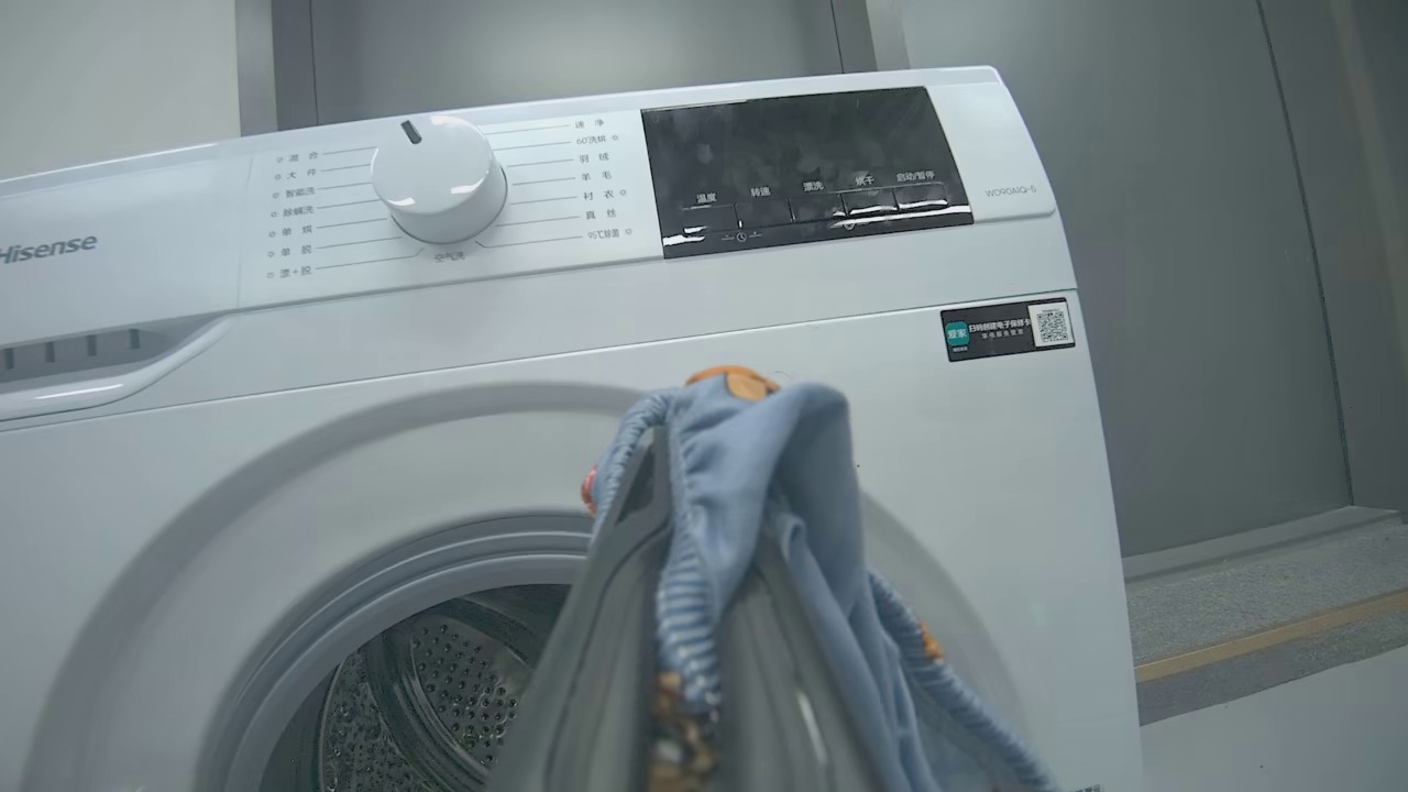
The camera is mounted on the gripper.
- If you swept your gaze across the photo from one side edge to the other, which edge, right or left, should you start from to reach the round knob as early as possible?
- Left.
- To reach the white washing machine at [315, 394] from the image centre, should the gripper move away from or towards the image's left edge?
- Towards.
- Were the photo reflected across its vertical midline, where would the round knob end up, right or left?
- Right.
